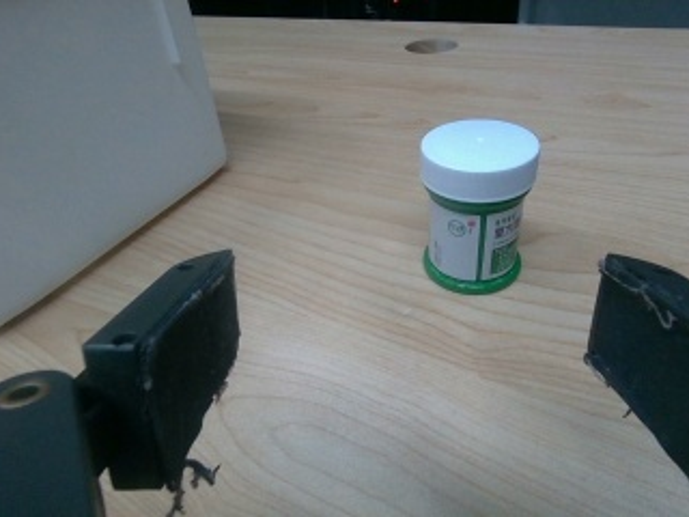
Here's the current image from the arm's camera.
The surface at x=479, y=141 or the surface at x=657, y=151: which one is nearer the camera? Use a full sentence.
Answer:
Of the surface at x=479, y=141 and the surface at x=657, y=151, nearest the camera position is the surface at x=479, y=141.
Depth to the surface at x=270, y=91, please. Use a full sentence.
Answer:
Relative to the camera, the surface at x=270, y=91 sits at a depth of 383 mm.
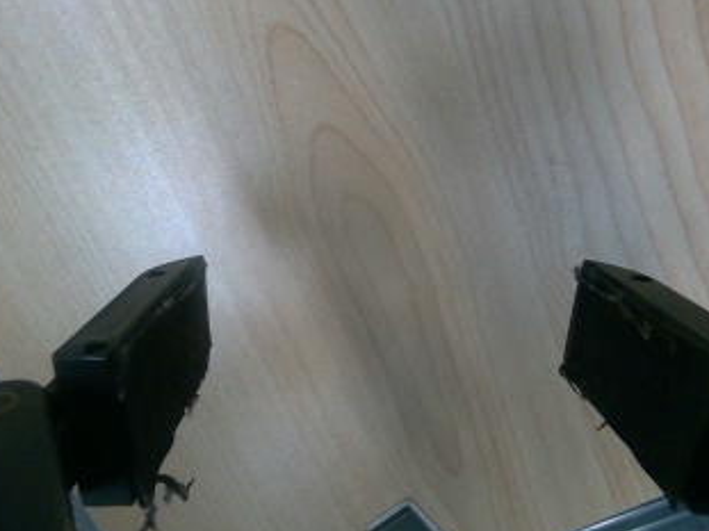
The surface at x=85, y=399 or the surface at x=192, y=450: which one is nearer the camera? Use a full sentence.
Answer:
Of the surface at x=85, y=399 and the surface at x=192, y=450, nearest the camera position is the surface at x=85, y=399.
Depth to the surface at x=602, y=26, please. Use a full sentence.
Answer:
Relative to the camera, the surface at x=602, y=26 sits at a depth of 142 mm.
